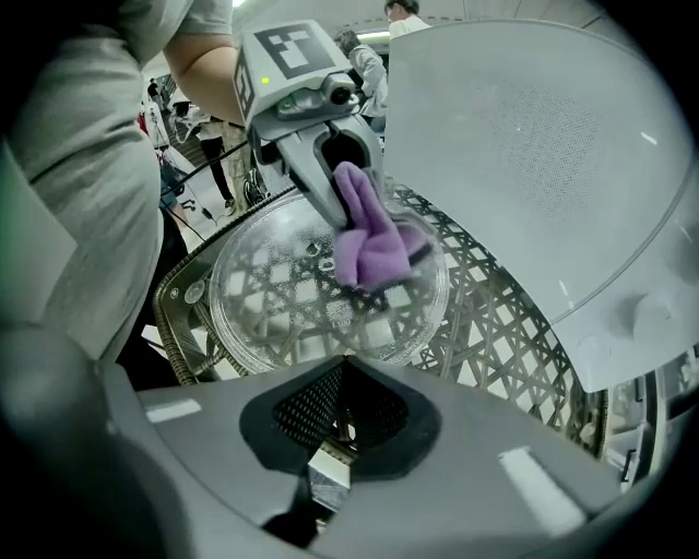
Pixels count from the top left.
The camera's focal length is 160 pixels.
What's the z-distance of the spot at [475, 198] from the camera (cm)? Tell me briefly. Approximately 15.2cm.
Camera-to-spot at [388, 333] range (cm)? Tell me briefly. The depth is 13.8cm.
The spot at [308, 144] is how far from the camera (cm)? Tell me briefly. It's roughly 11.8cm from the lens.
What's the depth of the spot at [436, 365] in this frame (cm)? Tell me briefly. About 12.2cm.
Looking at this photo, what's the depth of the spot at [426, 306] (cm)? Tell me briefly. 15.0cm from the camera.
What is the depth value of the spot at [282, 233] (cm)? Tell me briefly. Estimated at 21.7cm.
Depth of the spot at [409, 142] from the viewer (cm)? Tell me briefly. Roughly 20.2cm from the viewpoint.
